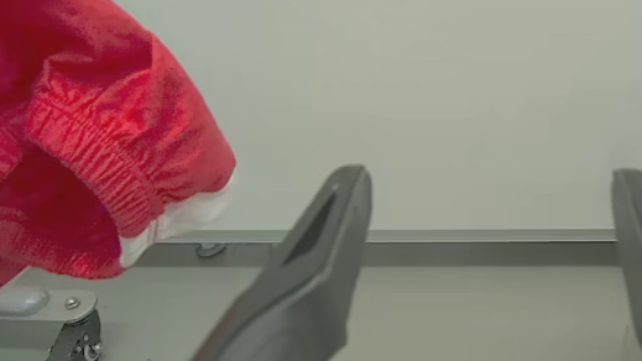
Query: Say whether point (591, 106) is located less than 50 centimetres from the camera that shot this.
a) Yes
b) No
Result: b
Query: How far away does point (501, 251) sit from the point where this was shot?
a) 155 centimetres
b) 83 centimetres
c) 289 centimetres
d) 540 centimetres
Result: b
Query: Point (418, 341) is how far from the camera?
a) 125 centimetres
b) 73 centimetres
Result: b
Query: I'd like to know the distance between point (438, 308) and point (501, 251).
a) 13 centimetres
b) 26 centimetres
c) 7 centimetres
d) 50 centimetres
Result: a
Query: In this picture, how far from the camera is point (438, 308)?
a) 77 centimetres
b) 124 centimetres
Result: a
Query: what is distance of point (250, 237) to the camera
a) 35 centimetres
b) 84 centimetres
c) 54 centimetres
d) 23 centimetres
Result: b
